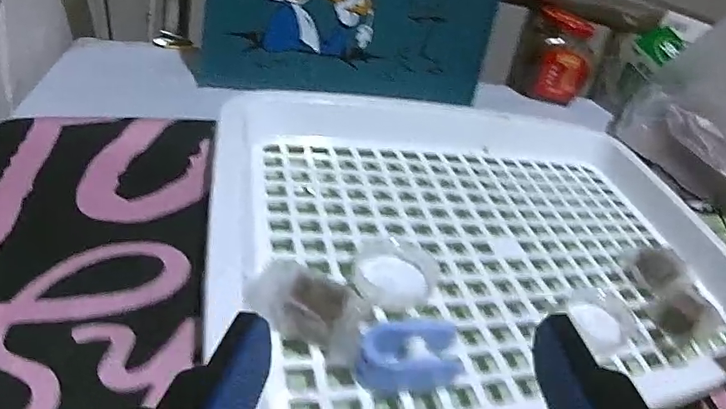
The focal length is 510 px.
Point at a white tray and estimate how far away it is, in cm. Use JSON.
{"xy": [526, 208], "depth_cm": 33.1}
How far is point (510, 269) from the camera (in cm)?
27.3
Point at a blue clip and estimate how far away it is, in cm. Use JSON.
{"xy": [388, 362], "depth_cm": 17.9}
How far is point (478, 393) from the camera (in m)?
0.20
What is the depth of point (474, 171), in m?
0.36
